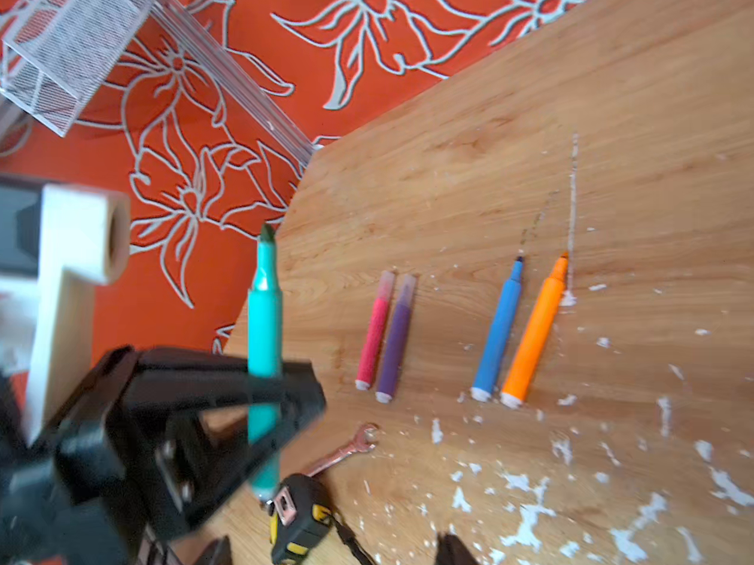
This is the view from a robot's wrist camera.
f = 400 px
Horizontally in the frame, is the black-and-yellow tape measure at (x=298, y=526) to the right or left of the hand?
left
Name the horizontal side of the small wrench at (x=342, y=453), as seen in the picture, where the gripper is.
left
